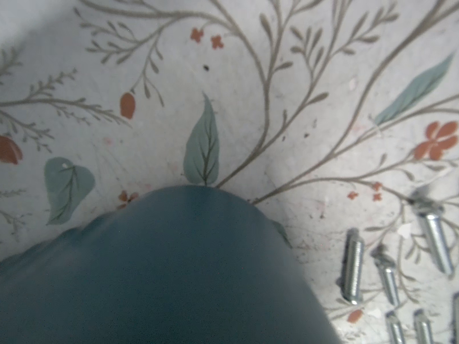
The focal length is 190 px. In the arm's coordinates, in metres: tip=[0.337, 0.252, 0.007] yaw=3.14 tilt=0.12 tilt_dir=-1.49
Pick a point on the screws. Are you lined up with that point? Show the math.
Screws: pixel (435, 238)
Going straight down, the gripper lands at: (222, 273)
Gap right in the picture ≈ 0.093 m
Gap up in the picture ≈ 0.024 m
Picture right, in the arm's axes = (cos(yaw), sin(yaw)) = (cos(3.14), sin(3.14)) = (-1.000, 0.002)
Picture up, in the arm's axes = (-sin(yaw), cos(yaw)) = (-0.002, -1.000)
Move = gap right · picture right + gap up · picture up = 0.093 · (-1.000, 0.002) + 0.024 · (-0.002, -1.000) = (-0.093, -0.024) m
Goal = tip + move = (0.337, 0.252) + (-0.093, -0.024) = (0.244, 0.228) m
Distance to move = √((-0.093)² + (-0.024)²) = 0.096 m
Lined up (within 0.02 m)? 0.096 ≥ 0.02, so no
